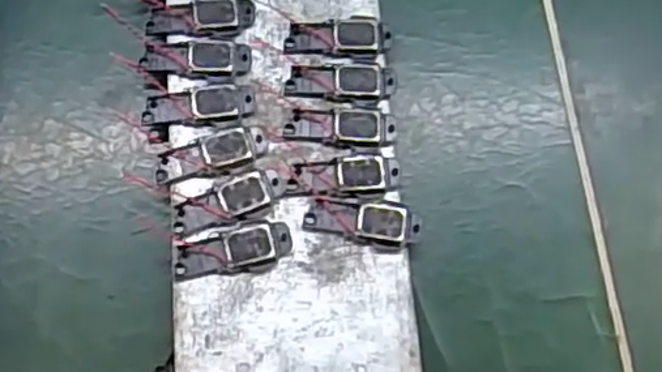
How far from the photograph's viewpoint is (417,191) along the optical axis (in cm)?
28.3

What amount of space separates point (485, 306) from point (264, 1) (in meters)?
0.135

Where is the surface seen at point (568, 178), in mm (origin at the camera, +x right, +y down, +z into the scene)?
(86, -3, 290)

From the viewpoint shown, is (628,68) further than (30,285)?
Yes

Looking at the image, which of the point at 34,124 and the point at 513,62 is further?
the point at 513,62

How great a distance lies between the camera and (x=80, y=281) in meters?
0.261

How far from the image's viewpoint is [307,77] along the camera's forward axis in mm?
280

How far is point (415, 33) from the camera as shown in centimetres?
29.9

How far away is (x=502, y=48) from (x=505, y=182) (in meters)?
0.053

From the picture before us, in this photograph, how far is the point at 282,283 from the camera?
0.261 m

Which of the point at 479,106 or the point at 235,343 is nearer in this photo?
the point at 235,343

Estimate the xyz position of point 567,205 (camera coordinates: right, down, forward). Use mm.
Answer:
(84, 7, 287)

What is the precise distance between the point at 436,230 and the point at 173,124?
3.94 inches

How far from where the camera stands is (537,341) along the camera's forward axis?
0.900ft

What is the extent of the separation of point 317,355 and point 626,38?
0.170 m

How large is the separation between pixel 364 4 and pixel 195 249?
111 mm

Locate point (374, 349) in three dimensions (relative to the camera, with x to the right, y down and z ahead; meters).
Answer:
(0.014, 0.053, 0.258)

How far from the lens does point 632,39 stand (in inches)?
12.13

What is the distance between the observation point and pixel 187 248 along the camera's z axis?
10.17 inches

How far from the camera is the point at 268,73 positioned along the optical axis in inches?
10.99

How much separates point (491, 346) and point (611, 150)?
0.086 metres
